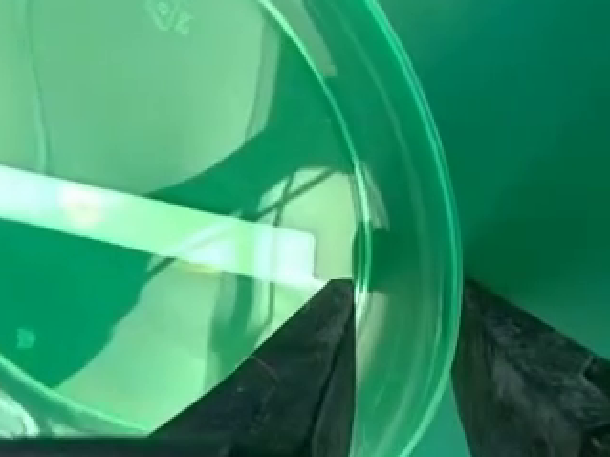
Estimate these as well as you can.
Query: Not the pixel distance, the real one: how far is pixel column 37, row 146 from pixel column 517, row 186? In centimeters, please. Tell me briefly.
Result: Roughly 9.4 centimeters.
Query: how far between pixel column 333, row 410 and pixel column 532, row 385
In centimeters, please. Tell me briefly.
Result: I get 2.3 centimeters.
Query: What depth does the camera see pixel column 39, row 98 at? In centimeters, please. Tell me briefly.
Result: 12.2 centimeters.
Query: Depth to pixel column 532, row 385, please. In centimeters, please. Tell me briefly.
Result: Depth: 6.8 centimeters.
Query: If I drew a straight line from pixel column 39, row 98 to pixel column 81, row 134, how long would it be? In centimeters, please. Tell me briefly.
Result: It comes to 1.1 centimeters.
